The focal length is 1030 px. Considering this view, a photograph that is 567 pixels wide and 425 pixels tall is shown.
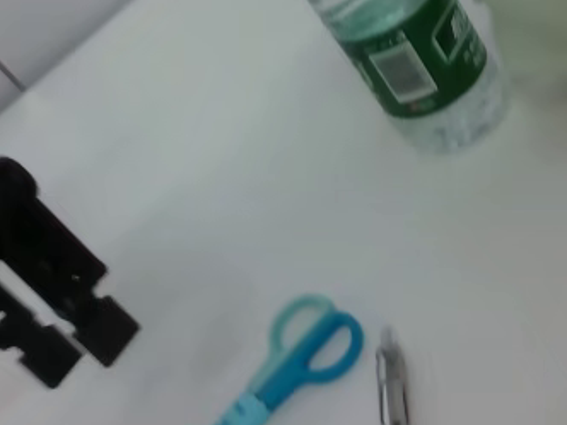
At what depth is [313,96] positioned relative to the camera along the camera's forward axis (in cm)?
61.2

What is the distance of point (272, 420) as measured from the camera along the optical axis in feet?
1.505

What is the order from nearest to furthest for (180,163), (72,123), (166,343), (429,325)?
(429,325) < (166,343) < (180,163) < (72,123)

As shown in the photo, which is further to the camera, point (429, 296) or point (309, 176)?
point (309, 176)

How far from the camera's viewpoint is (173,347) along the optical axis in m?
0.529

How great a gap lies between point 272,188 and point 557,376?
0.223 metres

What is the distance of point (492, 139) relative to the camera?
1.643ft

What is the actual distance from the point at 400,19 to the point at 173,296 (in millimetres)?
199

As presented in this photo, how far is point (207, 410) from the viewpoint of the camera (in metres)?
0.486

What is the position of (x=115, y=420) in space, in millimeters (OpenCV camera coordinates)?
(-82, 101, 516)

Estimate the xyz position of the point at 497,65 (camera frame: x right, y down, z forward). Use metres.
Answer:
(0.107, -0.073, 0.509)

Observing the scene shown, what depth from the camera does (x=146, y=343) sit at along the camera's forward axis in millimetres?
544

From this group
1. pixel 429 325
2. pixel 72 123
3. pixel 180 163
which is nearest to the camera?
pixel 429 325

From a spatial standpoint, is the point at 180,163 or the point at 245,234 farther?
the point at 180,163

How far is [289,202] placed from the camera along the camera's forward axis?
0.556 m

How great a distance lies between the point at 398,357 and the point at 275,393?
6.0cm

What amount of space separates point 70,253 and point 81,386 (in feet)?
0.448

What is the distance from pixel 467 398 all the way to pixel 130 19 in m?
0.518

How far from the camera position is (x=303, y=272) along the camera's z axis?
512mm

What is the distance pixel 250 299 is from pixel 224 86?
20.3cm

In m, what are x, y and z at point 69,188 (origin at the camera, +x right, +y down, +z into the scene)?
(-0.144, -0.016, 0.700)

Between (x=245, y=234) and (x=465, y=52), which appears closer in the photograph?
(x=465, y=52)

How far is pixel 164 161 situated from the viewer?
2.150 ft
